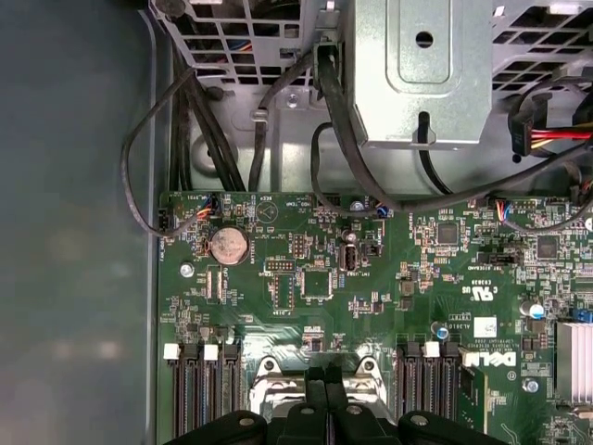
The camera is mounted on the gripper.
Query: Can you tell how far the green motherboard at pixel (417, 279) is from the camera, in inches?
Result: 8.1 in
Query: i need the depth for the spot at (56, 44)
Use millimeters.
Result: 120 mm
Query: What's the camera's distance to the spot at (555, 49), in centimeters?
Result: 16.6 cm
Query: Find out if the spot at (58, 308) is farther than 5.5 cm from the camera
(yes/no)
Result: yes
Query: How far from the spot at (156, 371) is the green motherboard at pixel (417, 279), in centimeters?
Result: 15.4 cm
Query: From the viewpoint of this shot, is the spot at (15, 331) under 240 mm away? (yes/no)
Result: yes
